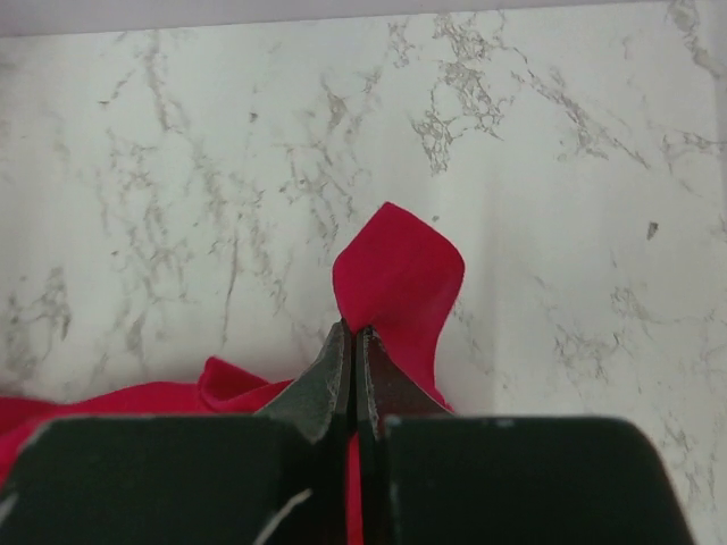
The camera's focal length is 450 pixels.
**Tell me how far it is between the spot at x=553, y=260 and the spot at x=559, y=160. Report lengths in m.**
0.073 m

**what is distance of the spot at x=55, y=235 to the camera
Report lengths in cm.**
36.6 cm

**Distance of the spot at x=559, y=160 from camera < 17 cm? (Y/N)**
N

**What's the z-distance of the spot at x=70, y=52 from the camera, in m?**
0.402 m

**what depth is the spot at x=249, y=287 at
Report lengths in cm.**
32.9 cm

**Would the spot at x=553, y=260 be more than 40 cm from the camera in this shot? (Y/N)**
N

